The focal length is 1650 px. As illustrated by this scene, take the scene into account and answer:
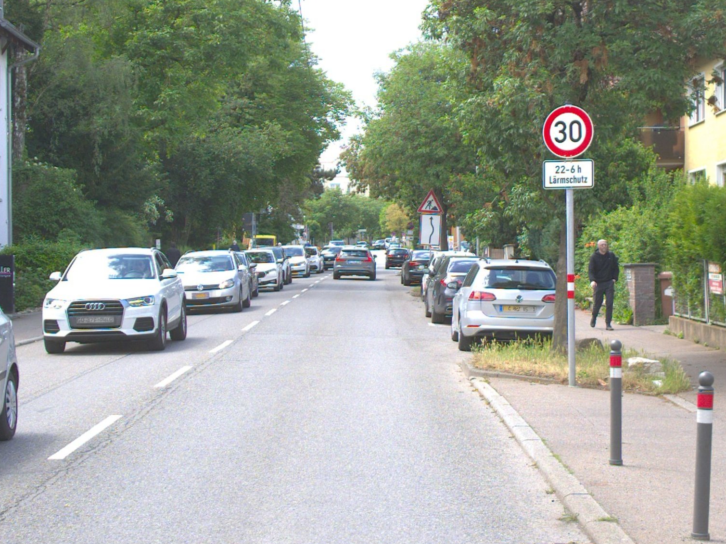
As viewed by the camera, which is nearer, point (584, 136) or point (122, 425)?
point (122, 425)

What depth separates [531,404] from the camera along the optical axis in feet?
53.5

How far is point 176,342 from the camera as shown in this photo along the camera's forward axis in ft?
82.5

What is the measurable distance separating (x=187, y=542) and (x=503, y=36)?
1332 centimetres

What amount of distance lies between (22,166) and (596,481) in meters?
40.0

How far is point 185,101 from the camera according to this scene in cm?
5937

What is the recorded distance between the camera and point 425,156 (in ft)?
169

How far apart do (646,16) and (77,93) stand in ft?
126

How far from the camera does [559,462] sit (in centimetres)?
1191

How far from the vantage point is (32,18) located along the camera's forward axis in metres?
52.9

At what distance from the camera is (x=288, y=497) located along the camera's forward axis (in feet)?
33.9

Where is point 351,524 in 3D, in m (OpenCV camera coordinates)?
(-0.06, 1.45, 9.51)

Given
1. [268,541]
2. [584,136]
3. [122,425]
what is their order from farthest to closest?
[584,136] > [122,425] > [268,541]

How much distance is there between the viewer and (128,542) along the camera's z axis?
8.78 meters

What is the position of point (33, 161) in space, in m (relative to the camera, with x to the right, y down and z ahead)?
(-10.64, -3.56, 53.20)

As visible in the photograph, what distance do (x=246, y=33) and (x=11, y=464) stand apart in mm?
49229

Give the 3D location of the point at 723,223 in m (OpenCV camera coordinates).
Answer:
(5.40, -0.73, 24.70)

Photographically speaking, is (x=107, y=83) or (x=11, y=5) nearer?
(x=11, y=5)

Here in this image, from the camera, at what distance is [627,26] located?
64.6ft

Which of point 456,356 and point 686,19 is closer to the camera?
point 686,19

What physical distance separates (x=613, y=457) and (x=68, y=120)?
4628 cm

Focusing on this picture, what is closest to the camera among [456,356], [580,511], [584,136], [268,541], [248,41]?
[268,541]

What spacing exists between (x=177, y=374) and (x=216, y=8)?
40.7m
